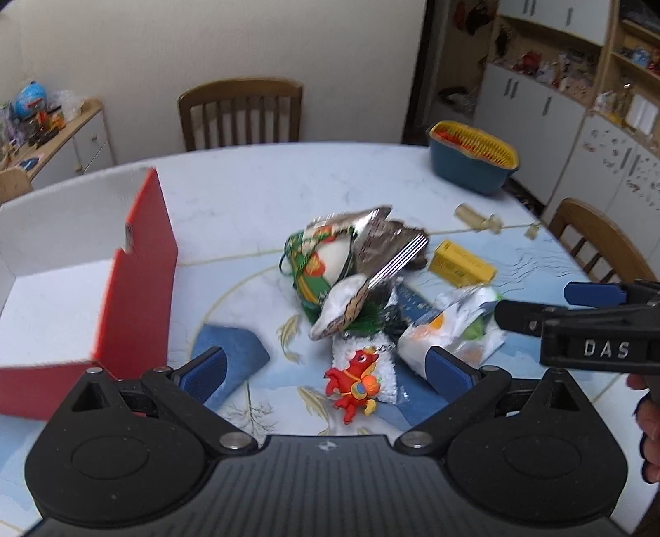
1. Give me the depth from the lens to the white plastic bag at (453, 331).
Seen from the camera, the white plastic bag at (453, 331) lies at a depth of 8.6 inches.
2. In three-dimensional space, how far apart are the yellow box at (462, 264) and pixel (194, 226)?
Going straight from the yellow box at (462, 264) to pixel (194, 226) covers 12.6 inches.
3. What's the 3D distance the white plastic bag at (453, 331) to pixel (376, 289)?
A straight line from the white plastic bag at (453, 331) to pixel (376, 289) would be 3.4 inches long.
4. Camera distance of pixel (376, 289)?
In this image, the depth of pixel (376, 289) is roughly 11.1 inches.
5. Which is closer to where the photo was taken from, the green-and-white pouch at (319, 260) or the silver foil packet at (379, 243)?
Comparing how far the green-and-white pouch at (319, 260) and the silver foil packet at (379, 243) are from the camera, the nearer is the green-and-white pouch.
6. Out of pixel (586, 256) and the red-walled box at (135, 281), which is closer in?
Of the red-walled box at (135, 281) and pixel (586, 256), the one nearer the lens is the red-walled box at (135, 281).
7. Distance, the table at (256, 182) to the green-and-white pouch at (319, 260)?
distance from the table at (256, 182) to the green-and-white pouch at (319, 260) is roughly 10.0 inches
